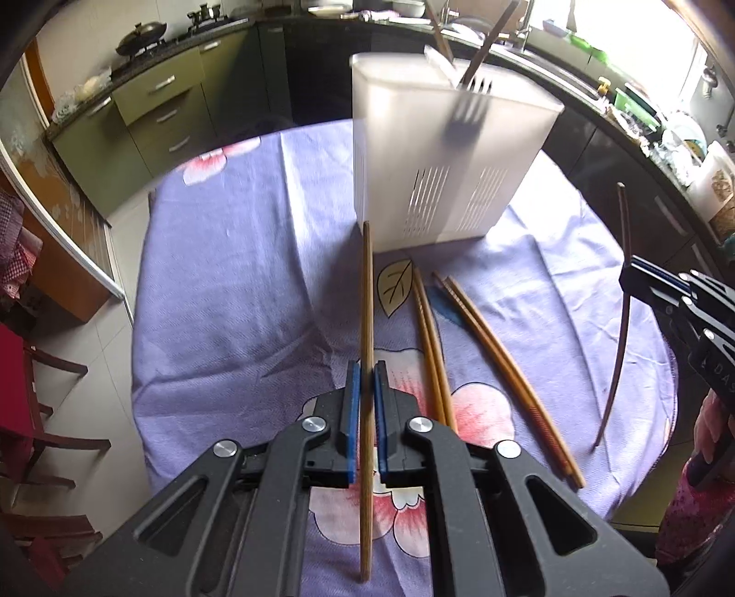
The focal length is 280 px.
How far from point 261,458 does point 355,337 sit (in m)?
0.150

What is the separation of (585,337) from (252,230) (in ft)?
1.172

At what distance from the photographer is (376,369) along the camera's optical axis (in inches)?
4.55

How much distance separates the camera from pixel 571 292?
0.803ft

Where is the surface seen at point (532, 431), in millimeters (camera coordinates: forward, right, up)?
(186, 139, -109)

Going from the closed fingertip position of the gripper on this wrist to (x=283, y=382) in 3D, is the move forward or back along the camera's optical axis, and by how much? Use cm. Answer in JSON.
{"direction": "forward", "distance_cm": 7.0}

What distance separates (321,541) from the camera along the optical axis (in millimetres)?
147

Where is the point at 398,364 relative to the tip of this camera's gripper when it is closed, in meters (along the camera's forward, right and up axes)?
(0.080, 0.026, -0.014)

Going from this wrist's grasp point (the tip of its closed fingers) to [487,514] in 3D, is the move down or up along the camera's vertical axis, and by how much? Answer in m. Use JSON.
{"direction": "down", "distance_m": 0.027}

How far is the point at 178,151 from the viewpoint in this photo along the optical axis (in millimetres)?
1238

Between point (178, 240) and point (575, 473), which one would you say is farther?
point (178, 240)

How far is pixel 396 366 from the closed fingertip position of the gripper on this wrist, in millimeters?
85

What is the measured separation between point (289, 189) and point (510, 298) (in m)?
0.254

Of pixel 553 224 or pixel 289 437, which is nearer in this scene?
pixel 289 437

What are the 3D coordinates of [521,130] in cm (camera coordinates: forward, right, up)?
(14.4, 10.6, 11.5)

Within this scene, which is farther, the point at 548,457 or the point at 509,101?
the point at 548,457

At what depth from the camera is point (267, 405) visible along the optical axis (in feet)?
0.630

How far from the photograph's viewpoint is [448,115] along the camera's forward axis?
129 mm

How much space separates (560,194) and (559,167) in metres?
0.456

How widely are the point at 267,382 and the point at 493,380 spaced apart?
0.178 meters

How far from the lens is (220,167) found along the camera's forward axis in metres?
0.310

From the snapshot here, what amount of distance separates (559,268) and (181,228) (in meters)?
0.424

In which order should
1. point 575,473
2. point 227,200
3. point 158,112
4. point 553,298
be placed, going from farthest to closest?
point 158,112 > point 227,200 > point 553,298 > point 575,473

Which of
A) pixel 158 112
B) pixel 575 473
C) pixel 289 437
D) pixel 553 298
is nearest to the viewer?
pixel 289 437

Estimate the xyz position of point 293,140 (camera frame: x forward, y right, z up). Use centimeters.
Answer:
(33.3, -9.7, 21.9)

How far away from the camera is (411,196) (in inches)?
7.56

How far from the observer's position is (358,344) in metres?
0.215
